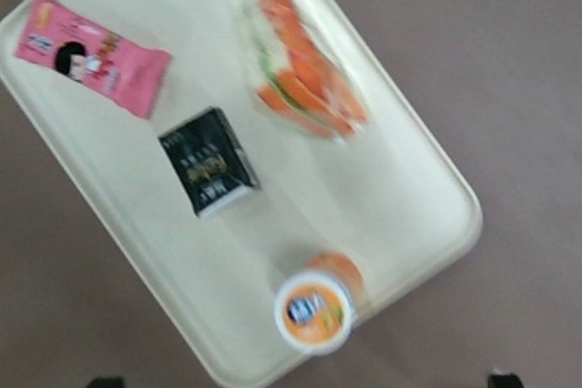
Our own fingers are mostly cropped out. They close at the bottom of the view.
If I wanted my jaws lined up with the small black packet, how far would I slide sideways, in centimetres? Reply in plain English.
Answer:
The sideways correction needed to align the end effector with the small black packet is 10.7 cm to the left.
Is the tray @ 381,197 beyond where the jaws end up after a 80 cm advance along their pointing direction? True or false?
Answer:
False
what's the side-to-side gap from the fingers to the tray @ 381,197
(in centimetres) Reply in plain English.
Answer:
The arm's lateral step to align the jaws with the tray @ 381,197 is 3.2 cm to the right.
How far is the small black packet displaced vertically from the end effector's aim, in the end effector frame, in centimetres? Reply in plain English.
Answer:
Aligning the fingers with the small black packet, as seen in the wrist camera, takes a vertical move of 2.5 cm up.
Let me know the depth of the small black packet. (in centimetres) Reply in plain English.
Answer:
Looking through the camera, the small black packet is about 48.3 cm away.
